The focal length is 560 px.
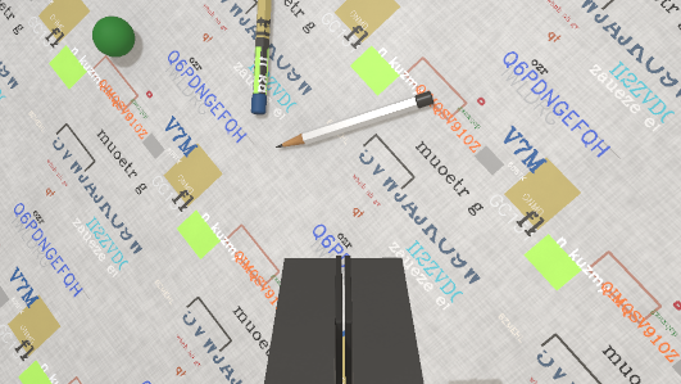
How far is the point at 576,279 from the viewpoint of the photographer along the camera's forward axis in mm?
358

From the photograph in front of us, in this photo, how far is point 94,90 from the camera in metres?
0.441

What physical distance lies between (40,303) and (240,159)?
197 millimetres

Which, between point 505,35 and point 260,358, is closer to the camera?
point 505,35

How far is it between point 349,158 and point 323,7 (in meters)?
0.112

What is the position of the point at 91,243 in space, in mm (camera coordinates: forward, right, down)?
(435, -191, 39)

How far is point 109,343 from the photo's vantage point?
0.427 meters

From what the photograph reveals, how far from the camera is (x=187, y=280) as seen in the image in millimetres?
416

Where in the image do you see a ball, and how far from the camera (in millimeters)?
(113, 36), 409 millimeters

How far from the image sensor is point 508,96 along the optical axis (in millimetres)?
373

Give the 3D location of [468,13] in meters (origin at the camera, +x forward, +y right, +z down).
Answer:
(0.381, 0.088, -0.122)

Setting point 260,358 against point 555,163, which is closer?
point 555,163

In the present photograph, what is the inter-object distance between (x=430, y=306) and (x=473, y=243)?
5.1cm

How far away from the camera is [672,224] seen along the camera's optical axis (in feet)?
1.141

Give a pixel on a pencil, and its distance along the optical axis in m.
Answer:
[361, 120], 0.385 m

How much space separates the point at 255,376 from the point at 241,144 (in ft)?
0.545

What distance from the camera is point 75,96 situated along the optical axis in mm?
445

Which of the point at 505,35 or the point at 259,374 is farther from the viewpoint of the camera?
the point at 259,374

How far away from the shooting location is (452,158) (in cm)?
37.9
